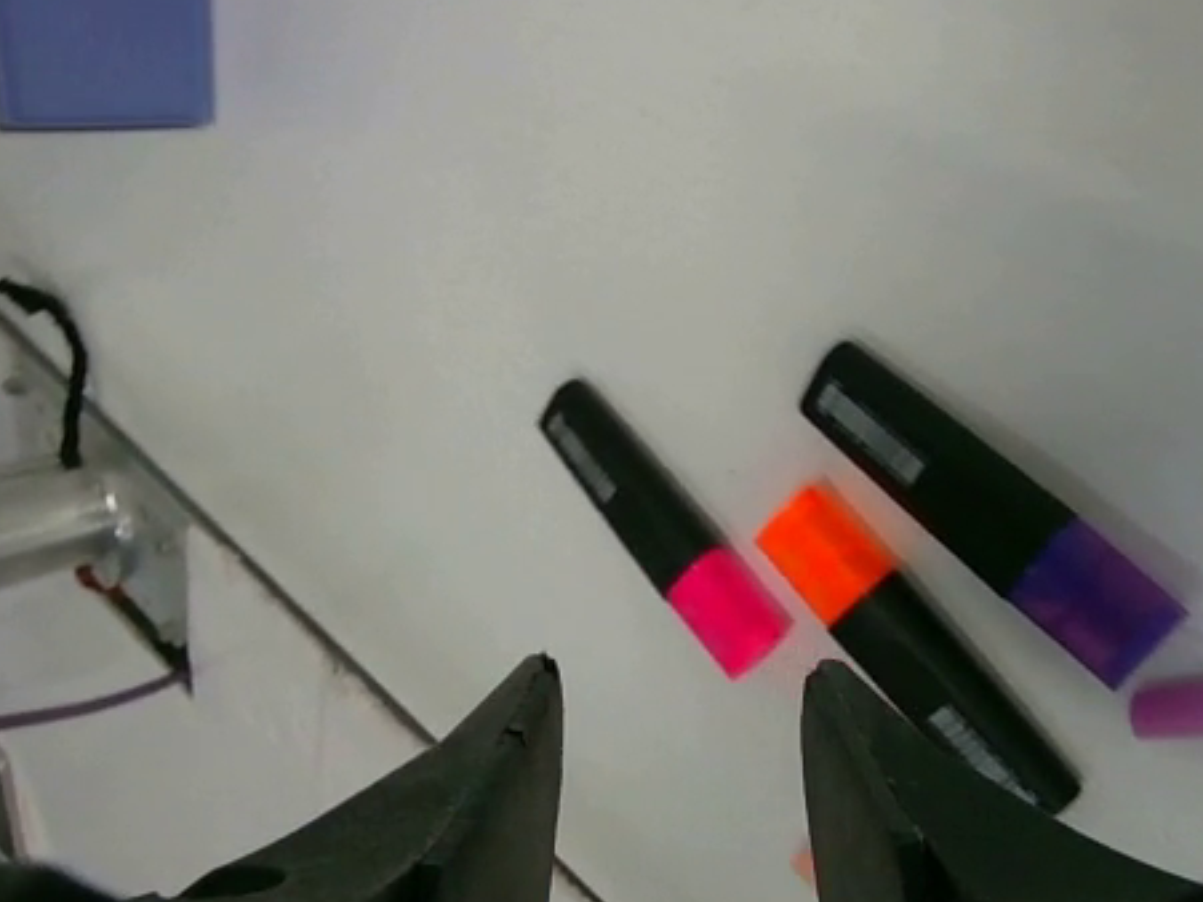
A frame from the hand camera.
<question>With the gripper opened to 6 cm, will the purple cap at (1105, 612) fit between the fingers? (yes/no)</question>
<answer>Yes.</answer>
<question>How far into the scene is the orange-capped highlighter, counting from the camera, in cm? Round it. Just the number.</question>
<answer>28</answer>
